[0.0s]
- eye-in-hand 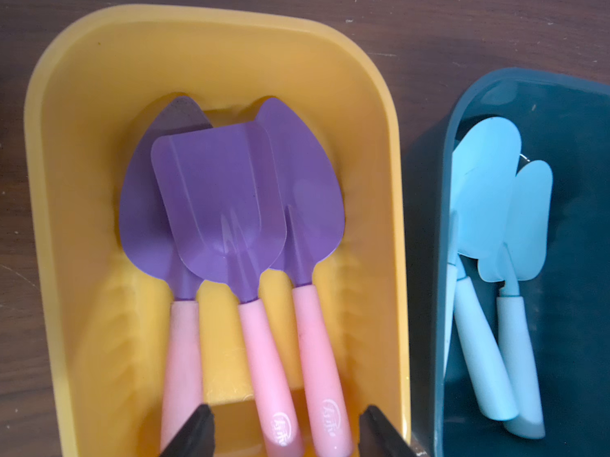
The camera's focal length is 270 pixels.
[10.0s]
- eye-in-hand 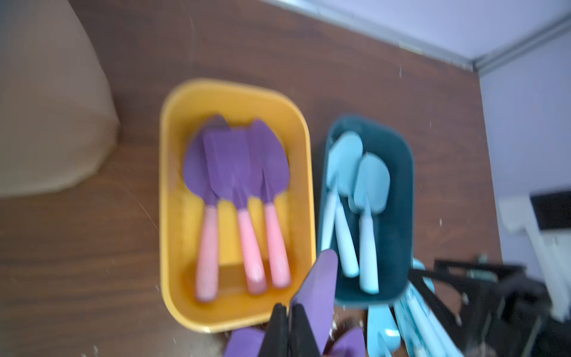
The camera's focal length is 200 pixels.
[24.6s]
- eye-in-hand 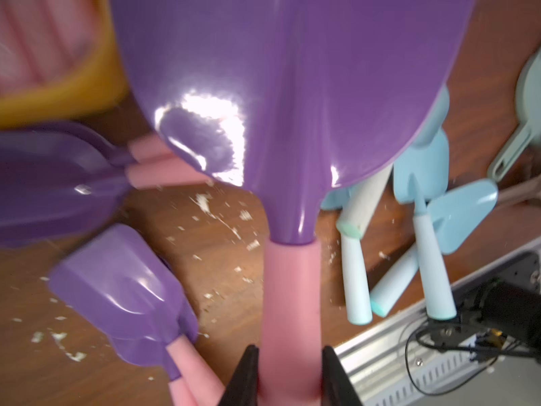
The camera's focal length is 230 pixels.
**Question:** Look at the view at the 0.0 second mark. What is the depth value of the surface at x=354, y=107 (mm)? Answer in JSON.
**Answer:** {"estimate_mm": 158}

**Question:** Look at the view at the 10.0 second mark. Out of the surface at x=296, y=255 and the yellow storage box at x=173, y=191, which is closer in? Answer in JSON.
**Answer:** {"estimate": "yellow storage box at x=173, y=191"}

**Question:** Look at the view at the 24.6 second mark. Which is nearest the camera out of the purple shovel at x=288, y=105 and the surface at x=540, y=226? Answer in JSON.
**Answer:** {"estimate": "purple shovel at x=288, y=105"}

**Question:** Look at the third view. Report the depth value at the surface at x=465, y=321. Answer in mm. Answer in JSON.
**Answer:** {"estimate_mm": 282}

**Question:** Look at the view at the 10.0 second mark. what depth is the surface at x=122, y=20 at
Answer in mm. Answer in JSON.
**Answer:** {"estimate_mm": 260}

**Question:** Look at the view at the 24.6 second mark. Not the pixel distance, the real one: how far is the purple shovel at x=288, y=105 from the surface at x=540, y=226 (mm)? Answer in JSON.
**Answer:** {"estimate_mm": 489}

